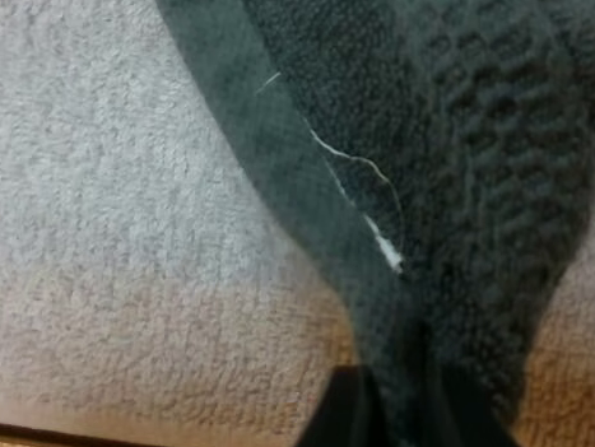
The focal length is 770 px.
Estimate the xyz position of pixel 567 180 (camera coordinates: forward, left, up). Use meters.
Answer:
(0.142, -0.050, 0.008)

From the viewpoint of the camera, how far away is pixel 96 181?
0.508 ft

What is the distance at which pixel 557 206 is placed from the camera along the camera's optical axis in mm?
141

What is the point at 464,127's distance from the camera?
0.142m

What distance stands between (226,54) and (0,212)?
5.4cm

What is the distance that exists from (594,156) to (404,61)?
0.040m

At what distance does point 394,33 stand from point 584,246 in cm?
5.6

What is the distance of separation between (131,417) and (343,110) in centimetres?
7.3

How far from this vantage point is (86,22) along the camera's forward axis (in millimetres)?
153

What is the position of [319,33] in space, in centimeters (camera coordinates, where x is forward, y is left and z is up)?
(15.1, -0.4, 3.7)

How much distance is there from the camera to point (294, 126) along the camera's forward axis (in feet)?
0.506

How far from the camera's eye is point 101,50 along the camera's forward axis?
153 millimetres

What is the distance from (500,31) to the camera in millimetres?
141

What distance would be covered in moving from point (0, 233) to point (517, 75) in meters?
0.104

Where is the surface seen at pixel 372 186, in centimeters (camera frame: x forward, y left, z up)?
(15.0, -1.5, 0.7)

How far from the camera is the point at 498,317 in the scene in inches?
5.49

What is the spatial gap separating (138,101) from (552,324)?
92 mm

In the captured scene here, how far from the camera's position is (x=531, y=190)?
0.140m
